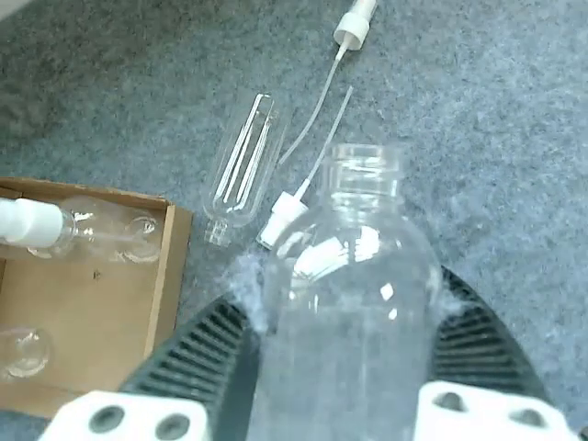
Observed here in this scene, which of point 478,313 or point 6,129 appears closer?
point 478,313

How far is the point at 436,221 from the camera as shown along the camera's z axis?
301 millimetres

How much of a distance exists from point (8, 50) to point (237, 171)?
226mm

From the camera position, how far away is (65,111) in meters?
0.339

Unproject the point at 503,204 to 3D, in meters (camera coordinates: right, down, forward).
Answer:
(0.150, -0.011, 0.298)

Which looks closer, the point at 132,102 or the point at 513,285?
the point at 513,285

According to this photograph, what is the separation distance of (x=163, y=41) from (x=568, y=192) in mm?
327

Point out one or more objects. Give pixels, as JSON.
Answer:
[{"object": "uncapped bottle", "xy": [358, 212]}]

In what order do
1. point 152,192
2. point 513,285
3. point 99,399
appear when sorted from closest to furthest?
1. point 99,399
2. point 513,285
3. point 152,192

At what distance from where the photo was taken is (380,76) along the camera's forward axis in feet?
1.037

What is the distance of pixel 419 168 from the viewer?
1.004 feet

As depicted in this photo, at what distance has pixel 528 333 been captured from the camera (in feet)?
0.944

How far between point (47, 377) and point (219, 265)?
0.510 feet

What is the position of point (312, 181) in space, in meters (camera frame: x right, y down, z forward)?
(0.015, -0.029, 0.313)

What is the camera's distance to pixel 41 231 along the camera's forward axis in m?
0.203

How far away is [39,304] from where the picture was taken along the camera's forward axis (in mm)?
322

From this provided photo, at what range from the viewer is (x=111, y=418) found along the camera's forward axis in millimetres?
77

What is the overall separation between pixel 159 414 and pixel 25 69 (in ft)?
1.224
